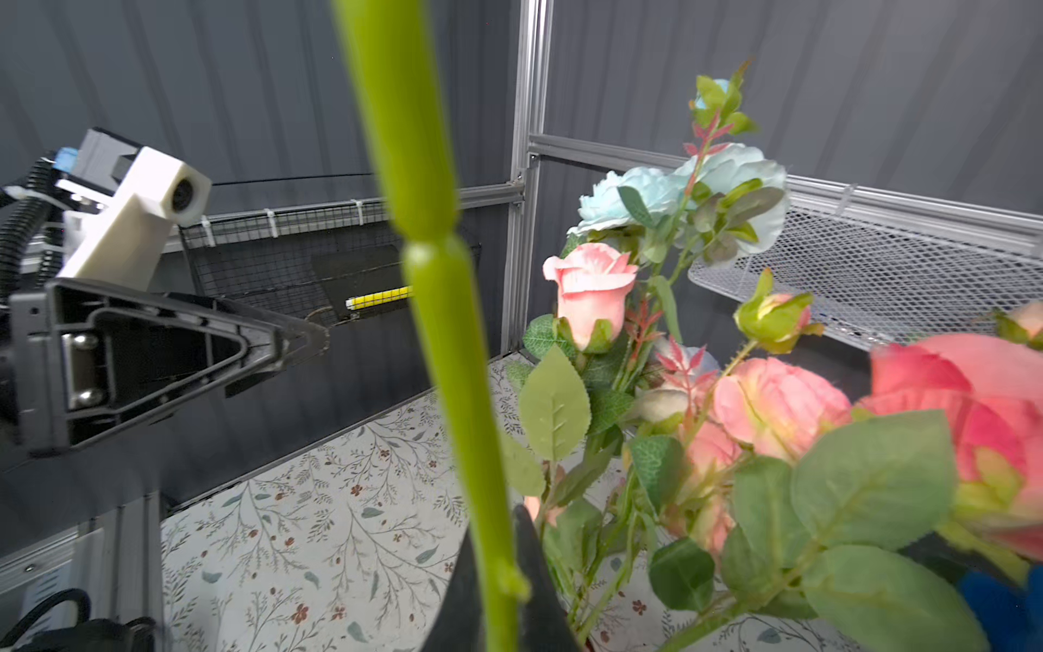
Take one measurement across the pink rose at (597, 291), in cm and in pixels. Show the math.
Real size ≈ 4.4 cm
Endpoints: (558, 305), (635, 279)
Size in pixels = √((635 - 558)² + (305 - 279)²) = 81 px
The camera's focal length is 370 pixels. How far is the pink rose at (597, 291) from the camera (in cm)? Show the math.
Distance from the camera = focal length × real size / size in pixels = 370 × 4.4 / 81 = 20.1 cm
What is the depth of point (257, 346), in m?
0.17
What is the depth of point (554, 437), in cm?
22.6
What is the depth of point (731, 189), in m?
0.24
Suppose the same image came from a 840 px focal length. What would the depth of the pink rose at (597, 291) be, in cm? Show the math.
Distance from the camera = focal length × real size / size in pixels = 840 × 4.4 / 81 = 45.6 cm
